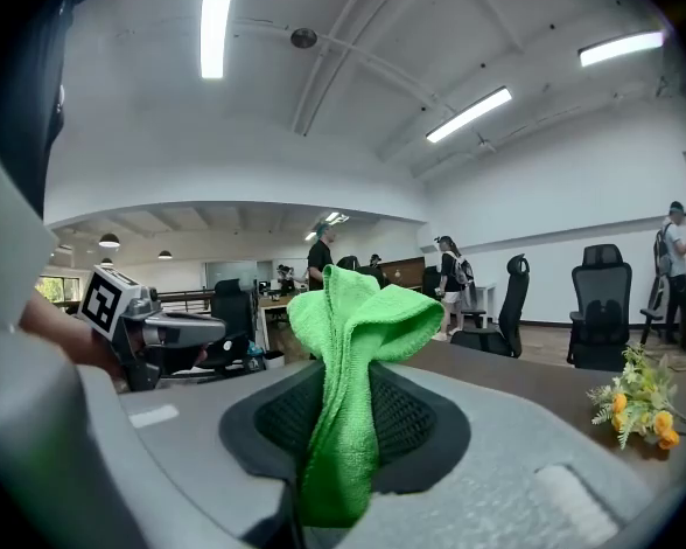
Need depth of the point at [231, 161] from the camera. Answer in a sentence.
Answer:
I'd estimate 1.88 metres.
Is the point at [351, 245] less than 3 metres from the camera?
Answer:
No
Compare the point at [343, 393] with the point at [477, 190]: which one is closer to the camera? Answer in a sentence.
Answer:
That would be the point at [343, 393].
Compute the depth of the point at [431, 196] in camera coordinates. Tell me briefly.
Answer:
3.43 metres.
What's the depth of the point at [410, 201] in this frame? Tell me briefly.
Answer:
Around 3.25 metres.
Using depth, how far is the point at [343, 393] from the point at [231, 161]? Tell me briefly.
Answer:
Approximately 2.78 metres.
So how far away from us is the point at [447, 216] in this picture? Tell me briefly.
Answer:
Approximately 3.18 metres.
